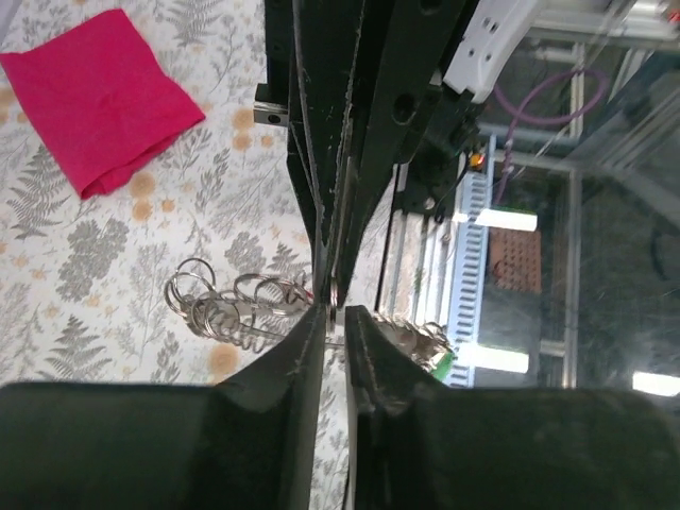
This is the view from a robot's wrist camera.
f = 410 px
whether the spot at pixel x=653, y=369 is farther from the viewer than the spot at pixel x=85, y=479
Reply YES or NO. -> YES.
In three-dimensional space, how far apart are the spot at pixel x=234, y=98 and the spot at pixel x=653, y=369 (mm)? Leave out the unit. -> 689
Tell me how far it is between the spot at pixel x=642, y=126 and the spot at pixel x=342, y=218. Report lengths in mm. Leave out the unit. -> 653
